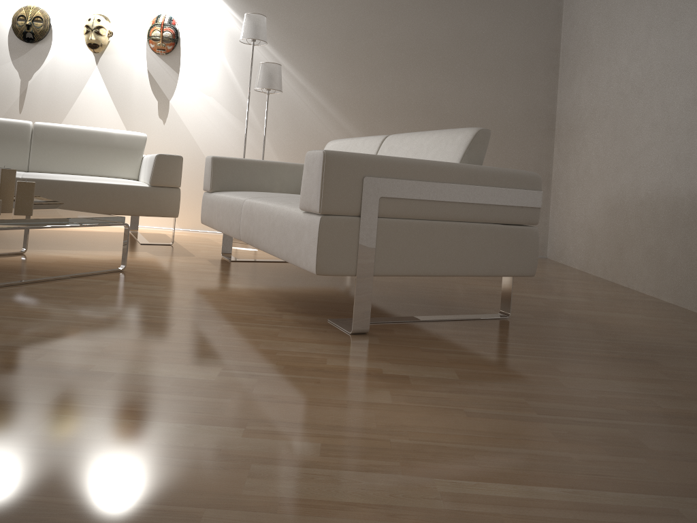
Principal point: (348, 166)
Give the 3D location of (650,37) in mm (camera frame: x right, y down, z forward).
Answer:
(1742, -740, 3440)

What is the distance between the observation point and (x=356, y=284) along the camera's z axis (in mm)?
1888

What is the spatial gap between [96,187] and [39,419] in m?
2.61

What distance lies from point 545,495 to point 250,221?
5.63 ft

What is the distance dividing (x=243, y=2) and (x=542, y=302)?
3430 millimetres

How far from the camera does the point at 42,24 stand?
4882 mm

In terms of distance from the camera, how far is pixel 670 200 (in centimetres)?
309

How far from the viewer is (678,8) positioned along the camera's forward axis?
124 inches

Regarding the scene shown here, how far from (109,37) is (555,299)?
3.96 m

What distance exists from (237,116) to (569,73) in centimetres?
268

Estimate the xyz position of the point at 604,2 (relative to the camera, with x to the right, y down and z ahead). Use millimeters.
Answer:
(1770, -1130, 4116)

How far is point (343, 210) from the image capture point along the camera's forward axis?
1875 millimetres

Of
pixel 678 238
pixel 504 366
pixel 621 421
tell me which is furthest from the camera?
pixel 678 238

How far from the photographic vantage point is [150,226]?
16.0 ft

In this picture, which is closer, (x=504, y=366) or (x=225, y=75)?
(x=504, y=366)

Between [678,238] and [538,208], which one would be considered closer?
[538,208]

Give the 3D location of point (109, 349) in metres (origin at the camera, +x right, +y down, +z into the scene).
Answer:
(-0.62, 0.48, 1.55)

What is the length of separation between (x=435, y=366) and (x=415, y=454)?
0.57 metres

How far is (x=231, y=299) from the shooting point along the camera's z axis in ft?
7.49

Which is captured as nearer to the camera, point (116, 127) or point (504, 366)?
point (504, 366)

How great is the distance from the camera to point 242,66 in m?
4.92

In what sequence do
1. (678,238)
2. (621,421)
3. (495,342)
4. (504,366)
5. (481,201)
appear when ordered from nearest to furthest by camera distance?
(621,421) → (504,366) → (495,342) → (481,201) → (678,238)

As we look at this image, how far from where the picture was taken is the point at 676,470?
109 centimetres
